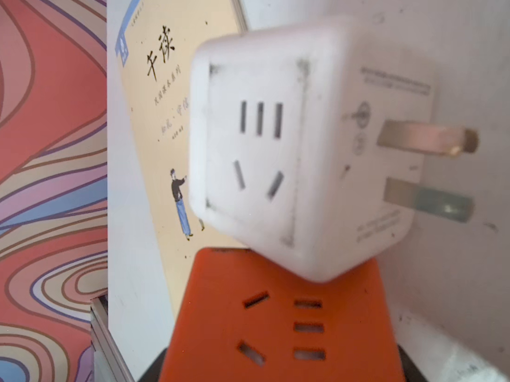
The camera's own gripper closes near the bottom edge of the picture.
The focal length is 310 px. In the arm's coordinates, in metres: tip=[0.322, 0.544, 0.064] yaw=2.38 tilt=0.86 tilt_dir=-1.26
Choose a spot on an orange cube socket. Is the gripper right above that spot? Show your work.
Orange cube socket: at (283, 341)
Spot straight below the gripper: (363, 311)
Error right in the image ≈ 0.015 m (measured parallel to the ground, though from here the point appears left of the landing spot)
Error up in the image ≈ 0.019 m (measured parallel to the ground, though from here the point appears below the landing spot)
Image right, in the arm's axes = (cos(yaw), sin(yaw)) = (cos(2.38), sin(2.38)) = (-0.724, 0.690)
Image up, in the arm's axes = (-sin(yaw), cos(yaw)) = (-0.690, -0.724)
Move = error right · image right + error up · image up = 0.015 · (-0.724, 0.690) + 0.019 · (-0.690, -0.724) = (-0.024, -0.003) m
New position = tip + move = (0.322, 0.544) + (-0.024, -0.003) = (0.298, 0.541) m
Length of the move = √((-0.024)² + (-0.003)²) = 0.024 m
Lined up (within 0.02 m)? 0.024 ≥ 0.02, so no
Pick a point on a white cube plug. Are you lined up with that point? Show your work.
White cube plug: at (283, 149)
Spot straight below the gripper: (363, 311)
Error right in the image ≈ 0.010 m (measured parallel to the ground, though from here the point appears left of the landing spot)
Error up in the image ≈ 0.061 m
Image right, in the arm's axes = (cos(yaw), sin(yaw)) = (cos(2.38), sin(2.38)) = (-0.724, 0.690)
Image up, in the arm's axes = (-sin(yaw), cos(yaw)) = (-0.690, -0.724)
Move = error right · image right + error up · image up = 0.010 · (-0.724, 0.690) + 0.061 · (-0.690, -0.724) = (-0.049, -0.037) m
New position = tip + move = (0.322, 0.544) + (-0.049, -0.037) = (0.273, 0.507) m
Length of the move = √((-0.049)² + (-0.037)²) = 0.061 m
Lined up (within 0.02 m)? 0.061 ≥ 0.02, so no
